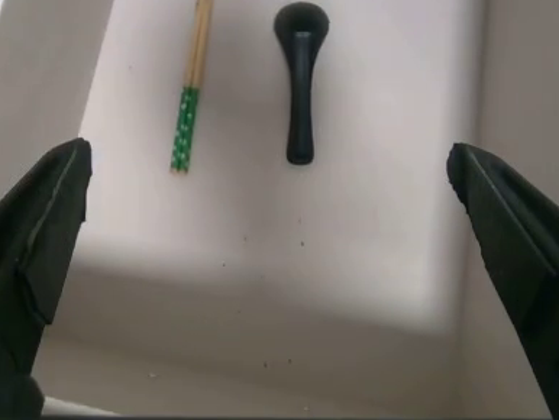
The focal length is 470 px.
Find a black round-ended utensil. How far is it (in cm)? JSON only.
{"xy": [303, 23], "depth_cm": 37.6}
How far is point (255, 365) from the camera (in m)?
0.35
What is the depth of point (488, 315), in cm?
29.8
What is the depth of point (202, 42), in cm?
39.5
